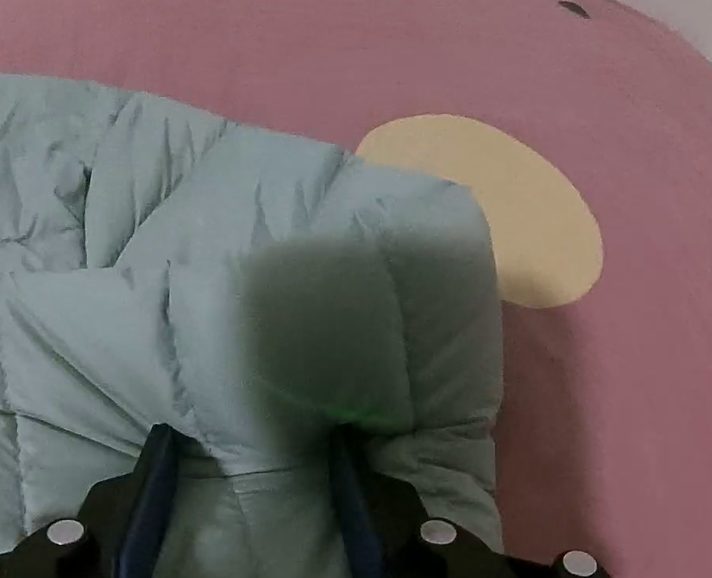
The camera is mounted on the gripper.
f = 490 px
1. Let me know the depth of the surface at (317, 400). Use meters.
0.110 meters
2. Let me know the depth of the surface at (359, 47). Use meters.
0.247 meters
3. Let me know the depth of the surface at (673, 301). Use meters.
0.187 meters
